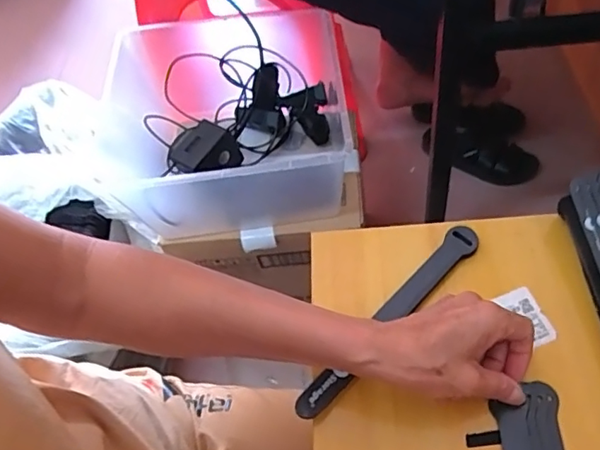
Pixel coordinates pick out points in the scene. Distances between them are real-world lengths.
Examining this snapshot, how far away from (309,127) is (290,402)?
469 millimetres

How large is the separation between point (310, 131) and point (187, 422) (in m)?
0.495

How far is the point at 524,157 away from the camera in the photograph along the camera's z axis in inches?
42.84

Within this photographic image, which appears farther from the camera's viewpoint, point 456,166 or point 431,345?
point 456,166

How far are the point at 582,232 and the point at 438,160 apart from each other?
809 millimetres

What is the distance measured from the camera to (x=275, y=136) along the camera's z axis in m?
0.831

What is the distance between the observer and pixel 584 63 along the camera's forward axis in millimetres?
1057

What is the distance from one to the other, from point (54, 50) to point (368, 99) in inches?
48.37

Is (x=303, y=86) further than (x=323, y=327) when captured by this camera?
Yes

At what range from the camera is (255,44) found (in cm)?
80.4

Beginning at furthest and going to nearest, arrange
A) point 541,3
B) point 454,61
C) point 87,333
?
1. point 454,61
2. point 541,3
3. point 87,333

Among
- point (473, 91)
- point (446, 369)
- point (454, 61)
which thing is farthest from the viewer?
point (473, 91)

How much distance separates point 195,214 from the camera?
0.721m

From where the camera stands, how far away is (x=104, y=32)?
1924 mm

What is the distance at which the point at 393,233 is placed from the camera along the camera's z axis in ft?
1.466

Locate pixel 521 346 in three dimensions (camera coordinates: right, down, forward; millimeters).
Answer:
(158, 87, 351)

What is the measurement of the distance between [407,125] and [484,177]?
8.47 inches

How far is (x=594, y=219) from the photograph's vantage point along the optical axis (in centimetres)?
38.7

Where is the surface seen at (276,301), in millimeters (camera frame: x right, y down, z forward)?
(-14, 51, 352)

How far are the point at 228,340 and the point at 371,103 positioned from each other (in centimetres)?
96.7

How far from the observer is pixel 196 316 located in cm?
34.8

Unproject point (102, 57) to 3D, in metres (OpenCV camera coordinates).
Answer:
(-0.651, -0.566, 1.946)

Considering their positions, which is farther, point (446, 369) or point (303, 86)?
point (303, 86)
